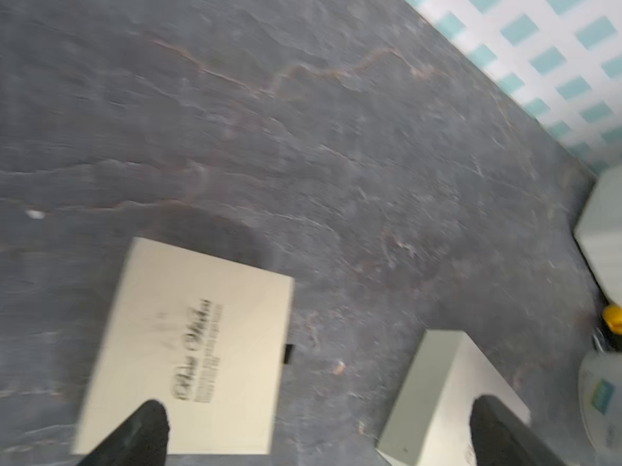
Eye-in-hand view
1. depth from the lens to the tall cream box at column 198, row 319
~163mm
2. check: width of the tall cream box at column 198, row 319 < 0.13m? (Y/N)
Y
